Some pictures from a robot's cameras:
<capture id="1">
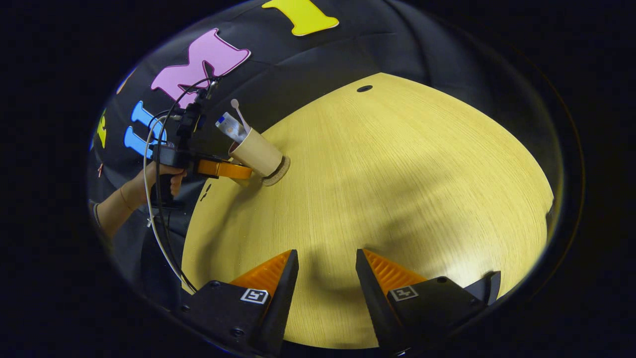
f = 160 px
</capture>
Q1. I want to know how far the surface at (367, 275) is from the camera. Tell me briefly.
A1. 3.8 inches or so.

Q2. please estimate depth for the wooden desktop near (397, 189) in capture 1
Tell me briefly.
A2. Close to 7.0 inches.

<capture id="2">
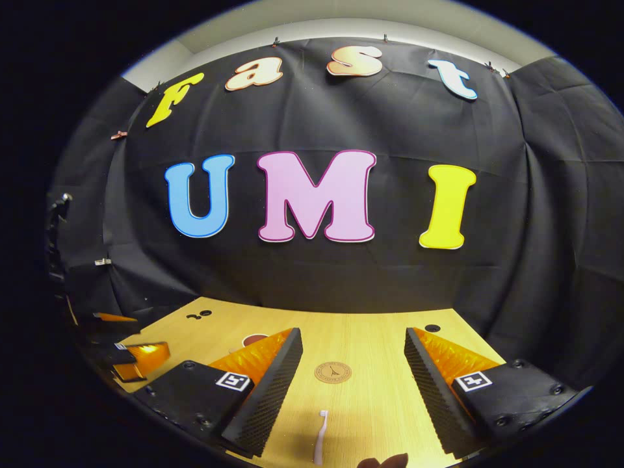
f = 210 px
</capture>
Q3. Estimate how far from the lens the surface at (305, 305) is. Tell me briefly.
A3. Somewhere near 28.0 inches.

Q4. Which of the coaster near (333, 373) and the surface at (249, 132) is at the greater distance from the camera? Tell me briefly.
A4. Farther: the surface at (249, 132)

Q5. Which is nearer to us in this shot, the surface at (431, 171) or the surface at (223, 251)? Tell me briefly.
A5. Going with the surface at (431, 171).

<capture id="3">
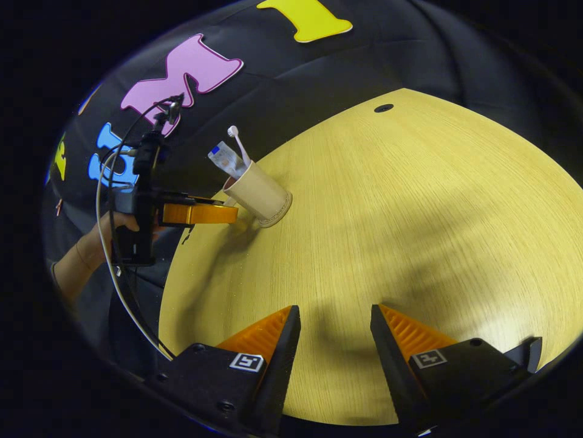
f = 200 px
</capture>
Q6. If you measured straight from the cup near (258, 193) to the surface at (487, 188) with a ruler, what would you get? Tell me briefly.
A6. About 12.7 inches, straight-line.

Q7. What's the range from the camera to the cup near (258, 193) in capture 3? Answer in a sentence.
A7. It's roughly 12.6 inches from the lens.

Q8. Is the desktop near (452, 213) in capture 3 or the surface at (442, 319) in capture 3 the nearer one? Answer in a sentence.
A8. The surface at (442, 319) in capture 3 sits closer.

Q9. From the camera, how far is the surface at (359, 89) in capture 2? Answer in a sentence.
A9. I'd say 21.0 inches.

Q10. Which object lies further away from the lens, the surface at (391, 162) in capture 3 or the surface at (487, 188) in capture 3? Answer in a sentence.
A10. The more distant is the surface at (391, 162) in capture 3.

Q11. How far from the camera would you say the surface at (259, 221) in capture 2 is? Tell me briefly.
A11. 25.7 inches.

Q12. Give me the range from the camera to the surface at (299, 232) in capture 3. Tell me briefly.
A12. Looks like 11.2 inches.

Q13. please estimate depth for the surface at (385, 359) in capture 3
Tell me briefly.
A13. 2.8 inches from the camera.

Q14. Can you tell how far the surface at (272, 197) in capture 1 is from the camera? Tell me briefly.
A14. Estimated at 12.2 inches.

